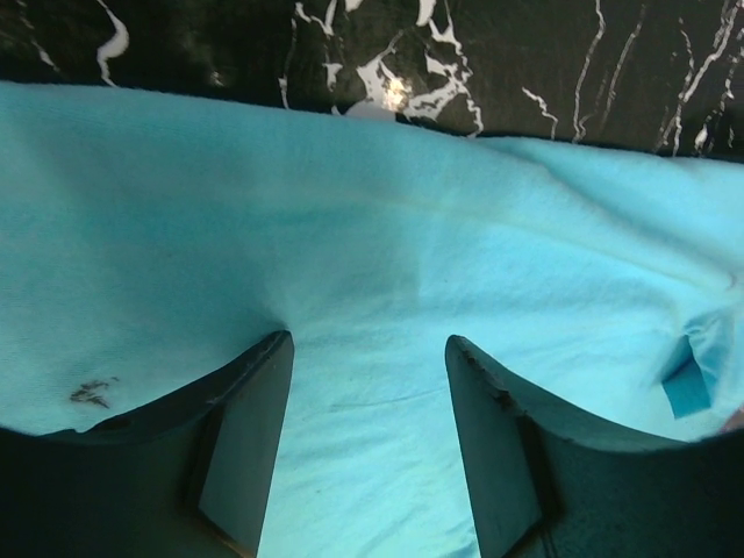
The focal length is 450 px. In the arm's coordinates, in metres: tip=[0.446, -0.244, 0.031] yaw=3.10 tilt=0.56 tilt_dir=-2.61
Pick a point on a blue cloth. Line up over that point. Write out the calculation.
Blue cloth: pixel (177, 227)
Going straight down, the gripper lands at: (352, 322)
Gap right in the image ≈ -0.049 m
Gap up in the image ≈ 0.046 m
Image right, in the arm's axes = (cos(yaw), sin(yaw)) = (cos(3.10), sin(3.10)) = (-0.999, 0.042)
Image up, in the arm's axes = (-sin(yaw), cos(yaw)) = (-0.042, -0.999)
Move = gap right · image right + gap up · image up = -0.049 · (-0.999, 0.042) + 0.046 · (-0.042, -0.999) = (0.047, -0.048) m
New position = tip + move = (0.446, -0.244) + (0.047, -0.048) = (0.493, -0.292) m
Distance to move = √(0.047² + (-0.048)²) = 0.067 m
Lined up before the move (within 0.02 m)? 0.067 ≥ 0.02, so no
